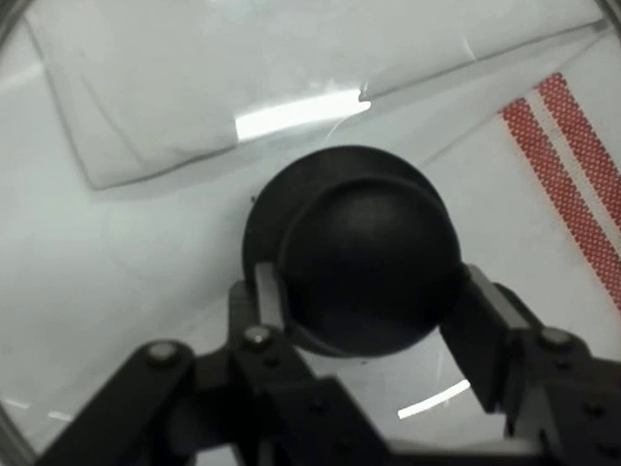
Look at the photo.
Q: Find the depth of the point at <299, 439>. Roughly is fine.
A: 91 millimeters
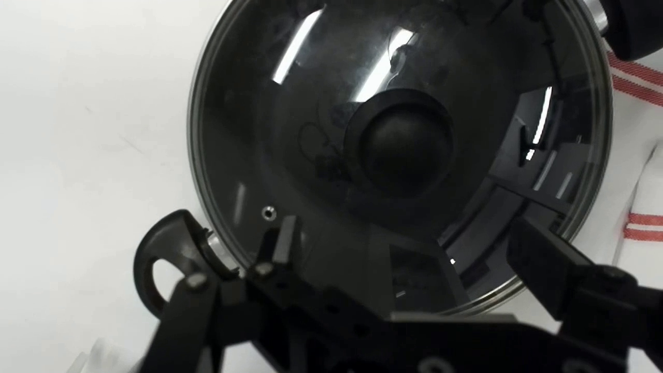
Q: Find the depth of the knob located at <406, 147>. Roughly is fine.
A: 178 millimeters
